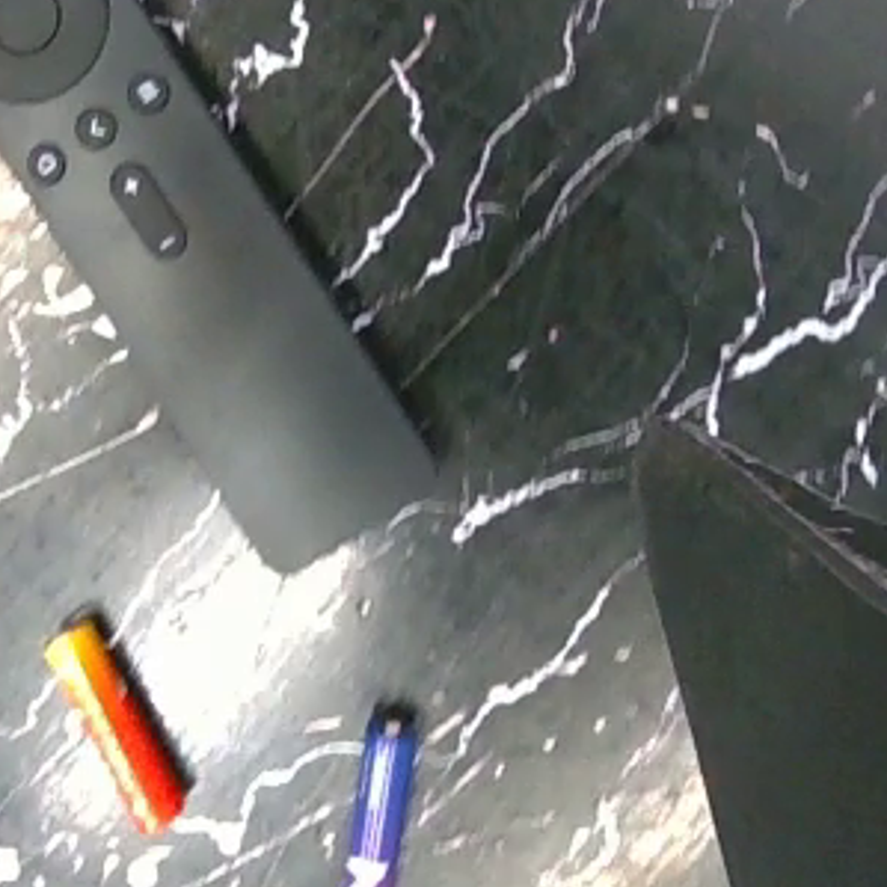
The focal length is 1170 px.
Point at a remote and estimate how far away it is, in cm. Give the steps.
Location: (268, 390)
Edges: (66, 252), (231, 147)
Apparent span = √((231 − 66)² + (252 − 147)²) = 196 px
Actual span ≈ 3.7 cm
Distance from the camera = focal length × actual span ÷ apparent span = 1170 × 3.7 ÷ 196 = 22.1 cm
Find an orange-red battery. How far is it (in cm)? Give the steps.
Location: (117, 719)
Edges: (65, 628), (170, 818)
Apparent span = √((170 − 65)² + (818 − 628)²) = 217 px
Actual span ≈ 4.4 cm
Distance from the camera = focal length × actual span ÷ apparent span = 1170 × 4.4 ÷ 217 = 23.7 cm
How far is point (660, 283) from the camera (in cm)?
21.9
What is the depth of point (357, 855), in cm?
22.5
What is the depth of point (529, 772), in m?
0.228
